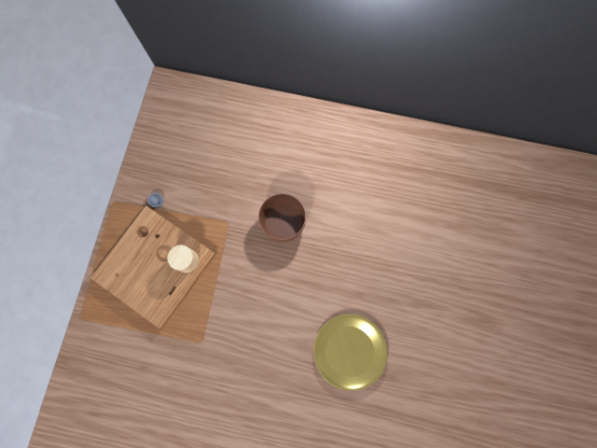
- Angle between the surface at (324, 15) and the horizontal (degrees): 90 degrees
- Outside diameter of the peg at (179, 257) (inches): 2 inches
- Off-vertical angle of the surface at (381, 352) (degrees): 65 degrees
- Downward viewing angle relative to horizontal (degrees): 78 degrees
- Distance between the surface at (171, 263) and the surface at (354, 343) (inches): 17 inches
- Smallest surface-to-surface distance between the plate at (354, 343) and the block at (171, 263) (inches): 12 inches
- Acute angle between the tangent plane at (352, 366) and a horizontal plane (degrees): 0 degrees
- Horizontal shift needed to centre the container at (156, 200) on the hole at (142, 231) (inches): 3 inches
